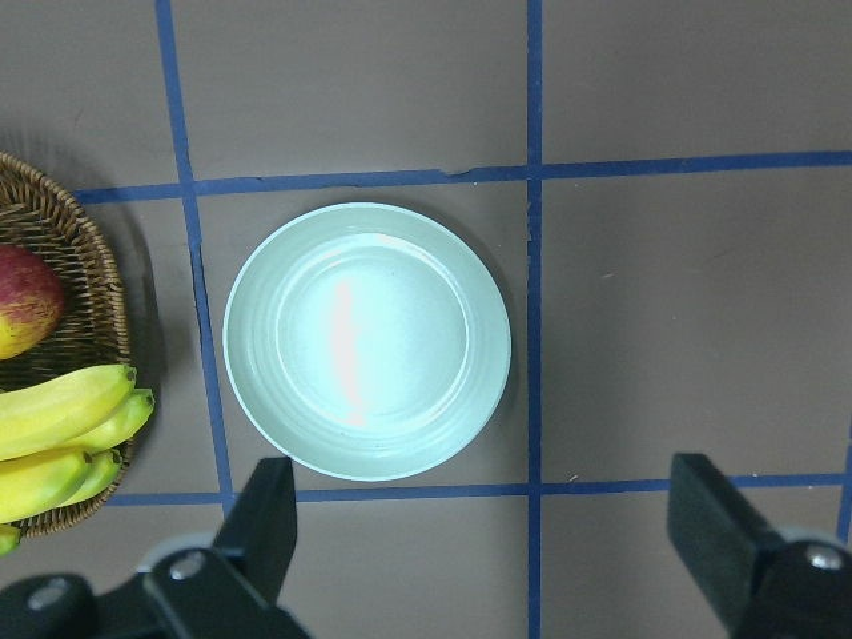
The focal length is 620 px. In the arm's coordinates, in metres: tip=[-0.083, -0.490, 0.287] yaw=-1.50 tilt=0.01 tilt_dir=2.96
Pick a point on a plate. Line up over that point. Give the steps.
Plate: pixel (368, 342)
Spot straight below the gripper: (464, 286)
Error right in the picture ~ -0.069 m
Error up in the picture ~ -0.041 m
Picture right, in the arm's axes = (cos(yaw), sin(yaw)) = (cos(-1.50), sin(-1.50)) = (0.071, -0.997)
Picture up, in the arm's axes = (-sin(yaw), cos(yaw)) = (0.997, 0.071)
Move = error right * picture right + error up * picture up = -0.069 * (0.071, -0.997) + (-0.041) * (0.997, 0.071) = (-0.046, 0.066) m
New position = tip + move = (-0.083, -0.490) + (-0.046, 0.066) = (-0.129, -0.424) m
Distance to move = sqrt((-0.046)**2 + 0.066**2) = 0.080 m
Lined up before moving (within 0.02 m)? 0.080 >= 0.02, so no
